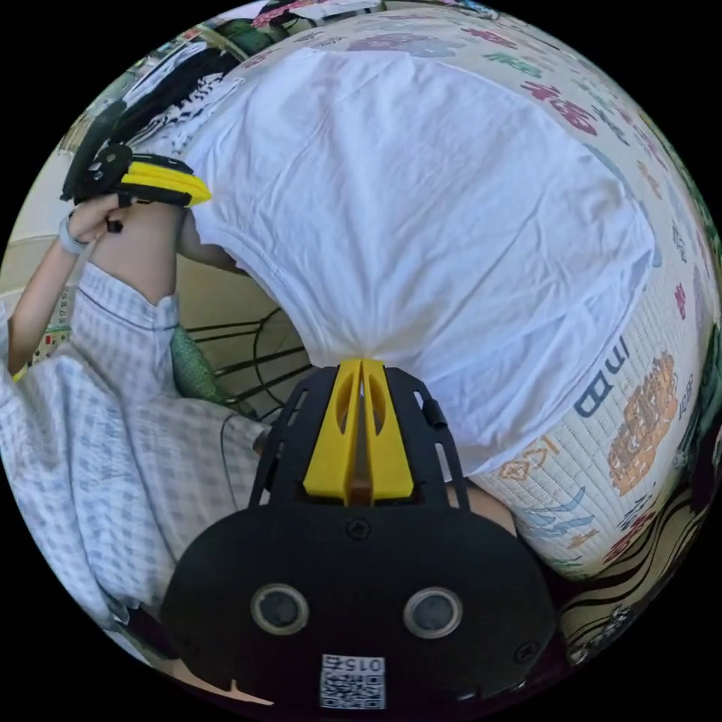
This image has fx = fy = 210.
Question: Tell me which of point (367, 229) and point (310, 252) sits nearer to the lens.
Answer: point (367, 229)

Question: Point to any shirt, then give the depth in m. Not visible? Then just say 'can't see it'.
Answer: (436, 203), 0.118 metres

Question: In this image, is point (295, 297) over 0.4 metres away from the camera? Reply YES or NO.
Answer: NO

